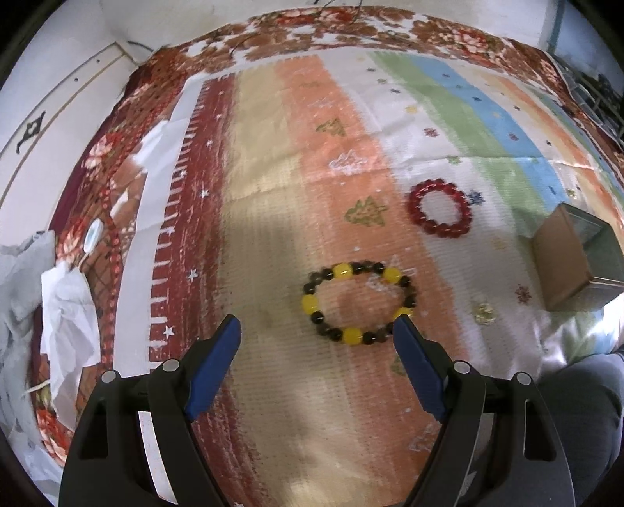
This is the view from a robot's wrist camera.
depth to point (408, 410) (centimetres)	13.9
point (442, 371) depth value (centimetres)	6.8
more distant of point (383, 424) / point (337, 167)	point (337, 167)
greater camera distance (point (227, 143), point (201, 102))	point (201, 102)
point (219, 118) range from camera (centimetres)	31.6
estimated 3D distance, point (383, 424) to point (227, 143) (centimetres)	35.3
